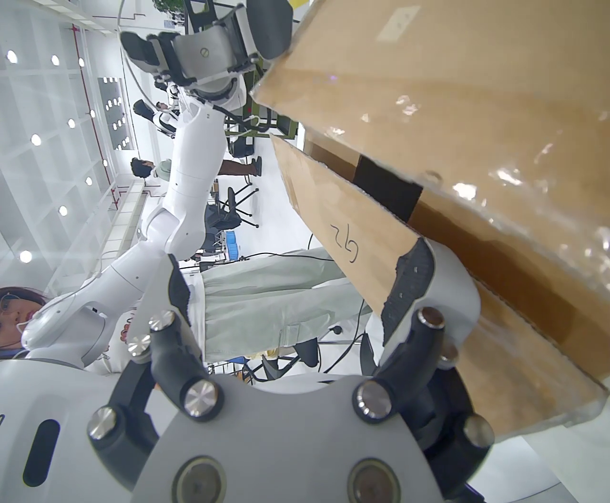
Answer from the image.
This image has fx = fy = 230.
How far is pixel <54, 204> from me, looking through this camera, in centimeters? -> 395.6 centimeters
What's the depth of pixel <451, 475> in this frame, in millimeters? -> 50 millimeters
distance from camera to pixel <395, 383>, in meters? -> 0.061 meters
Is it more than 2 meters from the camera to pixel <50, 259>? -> Yes
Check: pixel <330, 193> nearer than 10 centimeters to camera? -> No
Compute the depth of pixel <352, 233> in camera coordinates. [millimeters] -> 185 millimeters
